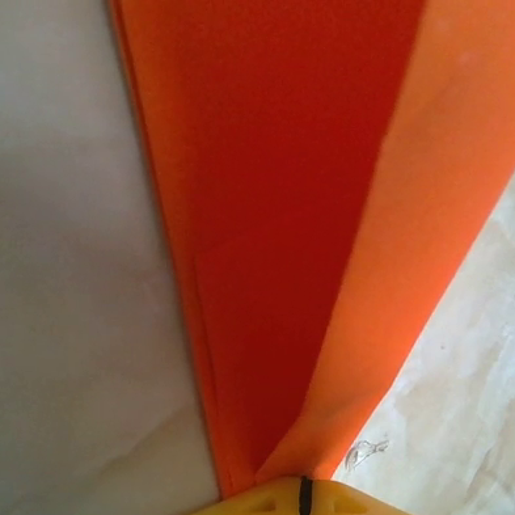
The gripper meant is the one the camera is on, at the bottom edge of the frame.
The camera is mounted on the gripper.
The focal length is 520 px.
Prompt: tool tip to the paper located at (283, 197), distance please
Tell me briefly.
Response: About 5.7 centimetres from the paper located at (283, 197).

